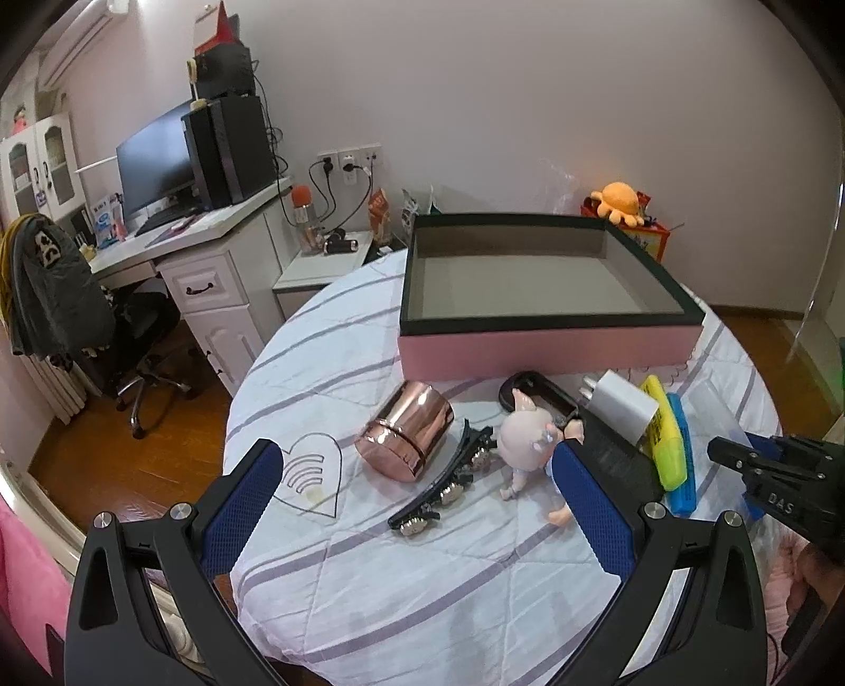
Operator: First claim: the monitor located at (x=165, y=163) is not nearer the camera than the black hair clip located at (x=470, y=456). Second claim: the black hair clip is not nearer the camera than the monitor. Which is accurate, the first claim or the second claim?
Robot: The first claim
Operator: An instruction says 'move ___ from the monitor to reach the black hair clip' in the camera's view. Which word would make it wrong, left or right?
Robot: Left
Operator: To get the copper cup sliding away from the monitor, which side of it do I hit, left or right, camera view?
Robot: Left
